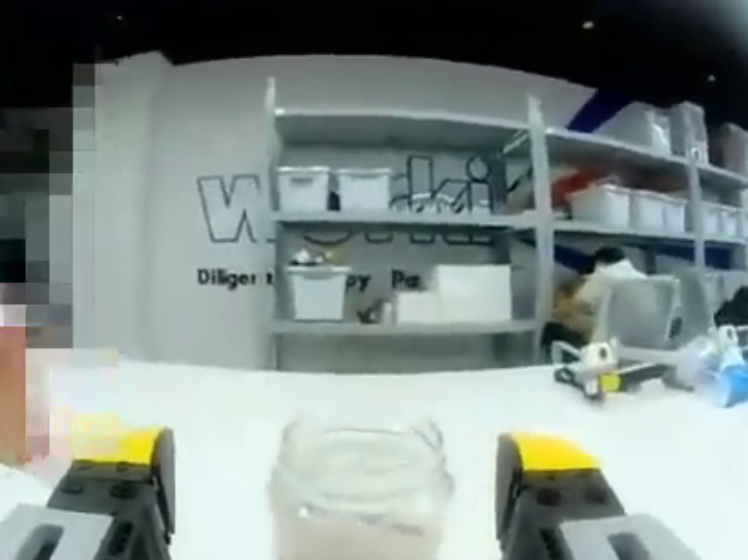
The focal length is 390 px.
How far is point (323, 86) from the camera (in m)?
2.590
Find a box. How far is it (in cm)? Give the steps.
Location: (303, 185)
Edge pixels: (278, 189), (329, 189)
Apparent span = 329 - 278 = 51 px
Physical span ≈ 26.9 cm
Distance from the camera = focal length * physical span / apparent span = 390 * 26.9 / 51 = 205.7 cm
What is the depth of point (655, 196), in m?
1.895
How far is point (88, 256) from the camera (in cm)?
232.8
